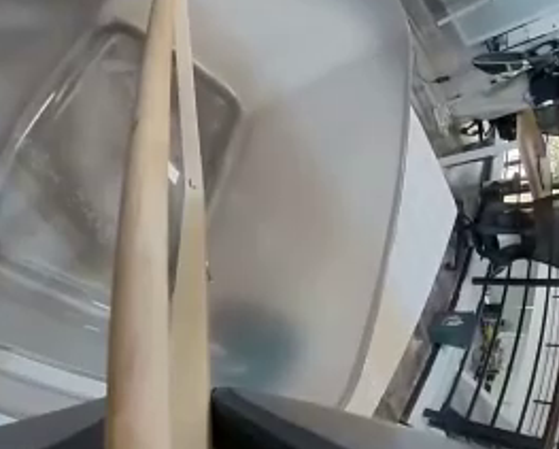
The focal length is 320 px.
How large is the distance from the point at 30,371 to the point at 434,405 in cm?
265.5

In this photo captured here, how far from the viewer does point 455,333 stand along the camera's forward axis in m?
2.175

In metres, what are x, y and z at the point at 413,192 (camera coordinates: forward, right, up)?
(0.678, 0.279, 0.065)

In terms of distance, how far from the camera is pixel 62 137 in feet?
0.845

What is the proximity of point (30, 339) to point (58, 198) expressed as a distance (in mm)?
145

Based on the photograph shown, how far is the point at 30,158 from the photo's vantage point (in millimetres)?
237

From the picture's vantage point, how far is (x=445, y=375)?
2259 millimetres

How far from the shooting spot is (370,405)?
21.63 inches

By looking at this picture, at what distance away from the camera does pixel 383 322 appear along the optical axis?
57.4 centimetres

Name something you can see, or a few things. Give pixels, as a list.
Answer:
- hanger [156, 190]

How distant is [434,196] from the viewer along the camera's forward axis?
74.2cm

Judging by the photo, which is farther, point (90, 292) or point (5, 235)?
point (90, 292)

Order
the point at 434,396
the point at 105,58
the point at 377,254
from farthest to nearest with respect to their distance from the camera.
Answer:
1. the point at 434,396
2. the point at 105,58
3. the point at 377,254

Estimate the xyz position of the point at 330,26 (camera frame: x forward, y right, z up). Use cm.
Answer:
(28.4, 5.5, 18.4)

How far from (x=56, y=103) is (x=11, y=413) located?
1.060 ft

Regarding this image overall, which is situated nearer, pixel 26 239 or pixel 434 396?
pixel 26 239

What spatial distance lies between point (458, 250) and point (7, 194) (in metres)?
3.005

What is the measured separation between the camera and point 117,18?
28.4 cm
